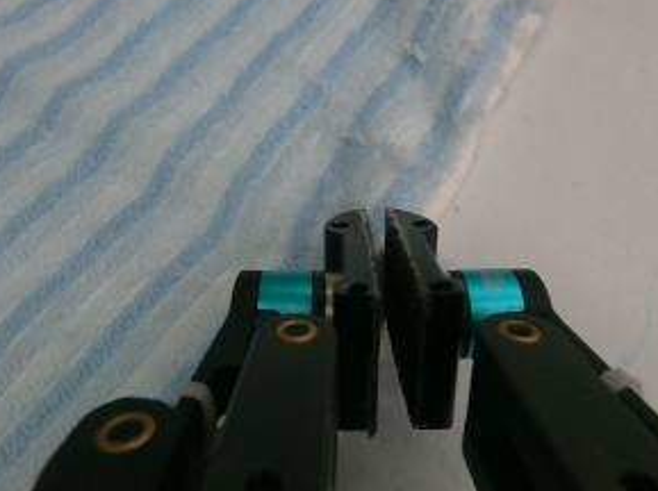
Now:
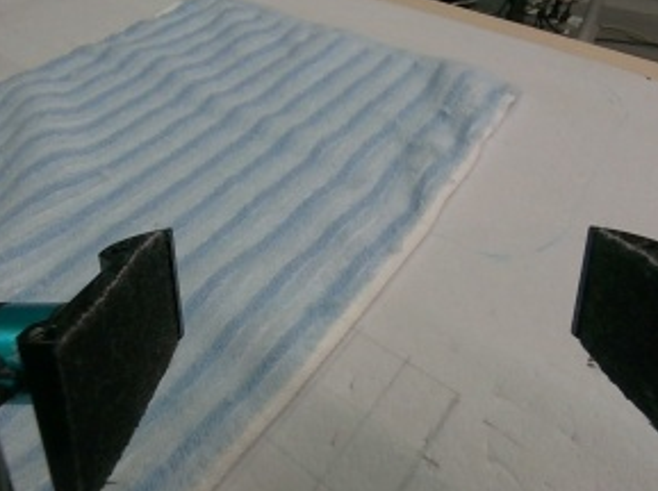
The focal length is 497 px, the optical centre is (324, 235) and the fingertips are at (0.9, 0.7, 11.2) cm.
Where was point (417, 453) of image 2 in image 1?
out of view
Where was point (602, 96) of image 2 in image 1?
out of view
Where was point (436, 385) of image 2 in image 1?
out of view
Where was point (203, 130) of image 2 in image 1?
out of view
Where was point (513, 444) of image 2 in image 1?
out of view
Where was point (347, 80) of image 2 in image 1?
out of view
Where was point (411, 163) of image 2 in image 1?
[348, 183]
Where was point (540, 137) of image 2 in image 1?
[587, 109]
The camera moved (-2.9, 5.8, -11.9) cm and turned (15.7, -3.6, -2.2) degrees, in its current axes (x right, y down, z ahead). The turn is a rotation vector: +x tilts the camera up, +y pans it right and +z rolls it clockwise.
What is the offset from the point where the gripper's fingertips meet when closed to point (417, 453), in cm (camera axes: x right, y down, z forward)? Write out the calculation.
Match in image 1: out of view, so can't triangulate
Depth by eye ~ 14.6 cm
Right of the camera = (x - centre x) * depth / focal length = (417 - 324) * 14.6 / 497 = 2.7 cm
Down from the camera = (y - centre y) * depth / focal length = (453 - 235) * 14.6 / 497 = 6.4 cm
From the fingertips = (right, down, depth) - fingertips = (2.7, 6.4, 14.6) - (0.9, 0.7, 11.2) = (1.8, 5.7, 3.4) cm
Between the fingers? no
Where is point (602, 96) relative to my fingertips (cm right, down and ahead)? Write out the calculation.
Match in image 1: out of view, so can't triangulate
Depth by eye ~ 28.8 cm
Right of the camera ~ 16.2 cm
Down from the camera ~ -8.2 cm
From the fingertips = (right, down, depth) - fingertips = (16.2, -8.2, 28.8) - (0.9, 0.7, 11.2) = (15.3, -8.9, 17.6) cm
Between the fingers? no
